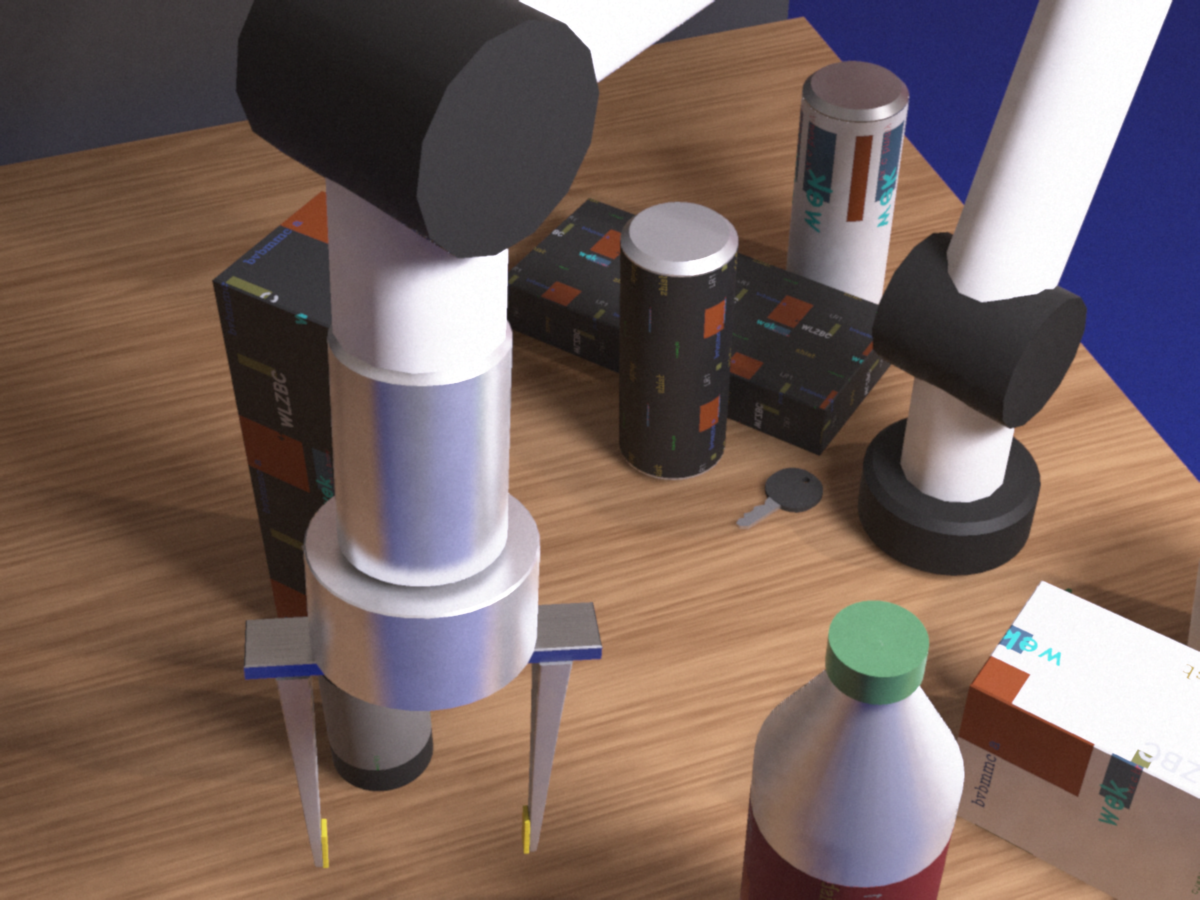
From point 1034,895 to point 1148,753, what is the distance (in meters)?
0.087

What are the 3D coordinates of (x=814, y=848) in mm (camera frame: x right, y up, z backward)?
(67, -125, -552)

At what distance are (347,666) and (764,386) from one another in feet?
1.279

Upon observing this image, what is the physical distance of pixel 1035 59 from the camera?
700 mm

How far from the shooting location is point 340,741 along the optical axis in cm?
71.6

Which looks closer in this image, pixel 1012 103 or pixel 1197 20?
pixel 1012 103

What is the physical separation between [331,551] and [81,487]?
0.378m

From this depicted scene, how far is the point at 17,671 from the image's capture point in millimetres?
779

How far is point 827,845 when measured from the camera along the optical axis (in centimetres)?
54.8

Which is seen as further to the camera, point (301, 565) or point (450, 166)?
point (301, 565)

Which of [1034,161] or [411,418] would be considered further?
[1034,161]

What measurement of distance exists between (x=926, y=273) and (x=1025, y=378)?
0.061 m

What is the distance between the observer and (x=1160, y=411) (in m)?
2.067

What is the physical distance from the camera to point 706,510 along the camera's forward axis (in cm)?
85.0

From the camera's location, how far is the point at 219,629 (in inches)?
31.35

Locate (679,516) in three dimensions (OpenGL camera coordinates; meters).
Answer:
(0.038, -0.032, -0.847)

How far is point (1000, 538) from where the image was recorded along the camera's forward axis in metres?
0.802
